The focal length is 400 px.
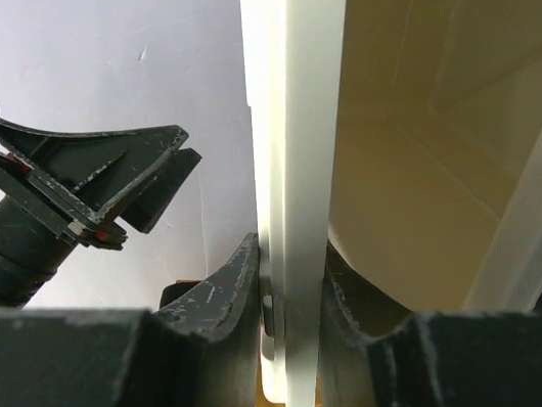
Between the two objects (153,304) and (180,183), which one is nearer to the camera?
(180,183)

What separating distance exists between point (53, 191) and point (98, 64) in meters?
0.25

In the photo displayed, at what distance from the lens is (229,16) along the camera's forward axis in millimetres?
449

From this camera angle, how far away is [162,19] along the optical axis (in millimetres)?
438

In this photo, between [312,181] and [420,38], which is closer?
[312,181]

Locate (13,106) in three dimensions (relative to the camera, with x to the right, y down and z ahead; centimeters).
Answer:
(-27.6, -10.4, 44.0)

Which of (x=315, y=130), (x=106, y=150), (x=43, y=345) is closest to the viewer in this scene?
(x=43, y=345)

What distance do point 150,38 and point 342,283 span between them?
0.43 metres

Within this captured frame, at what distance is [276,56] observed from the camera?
0.08 m

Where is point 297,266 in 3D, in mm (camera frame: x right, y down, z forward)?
(7, 16, 100)

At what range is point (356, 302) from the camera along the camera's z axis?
0.08 meters

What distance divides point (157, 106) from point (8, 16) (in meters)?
0.17

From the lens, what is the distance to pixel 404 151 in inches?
12.11

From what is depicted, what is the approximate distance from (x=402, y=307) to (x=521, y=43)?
257 mm

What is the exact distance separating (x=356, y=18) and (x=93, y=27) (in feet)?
0.94

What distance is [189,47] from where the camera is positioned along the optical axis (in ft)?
1.48

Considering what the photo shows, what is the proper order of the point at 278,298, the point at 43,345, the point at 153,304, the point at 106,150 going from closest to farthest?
the point at 43,345 < the point at 278,298 < the point at 106,150 < the point at 153,304

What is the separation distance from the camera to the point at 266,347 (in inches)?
4.91

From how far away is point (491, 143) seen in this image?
0.922 ft

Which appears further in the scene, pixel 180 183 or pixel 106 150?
pixel 180 183

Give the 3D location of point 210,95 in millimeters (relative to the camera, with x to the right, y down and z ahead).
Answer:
(-71, -127, 472)

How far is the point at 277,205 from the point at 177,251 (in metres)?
0.45

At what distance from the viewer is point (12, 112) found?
0.44 meters
